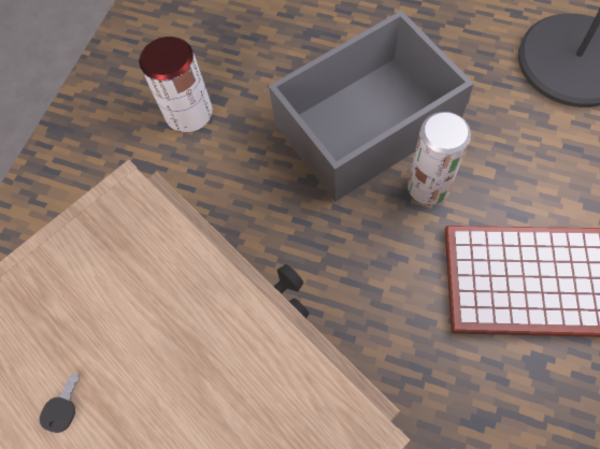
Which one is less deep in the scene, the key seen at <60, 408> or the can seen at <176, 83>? key
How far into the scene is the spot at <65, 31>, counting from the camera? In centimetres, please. 207.7
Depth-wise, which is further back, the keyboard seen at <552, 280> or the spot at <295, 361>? keyboard seen at <552, 280>
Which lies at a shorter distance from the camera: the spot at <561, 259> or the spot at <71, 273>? spot at <71, 273>
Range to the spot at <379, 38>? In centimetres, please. 74.4
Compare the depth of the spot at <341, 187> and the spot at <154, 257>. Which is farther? spot at <341, 187>
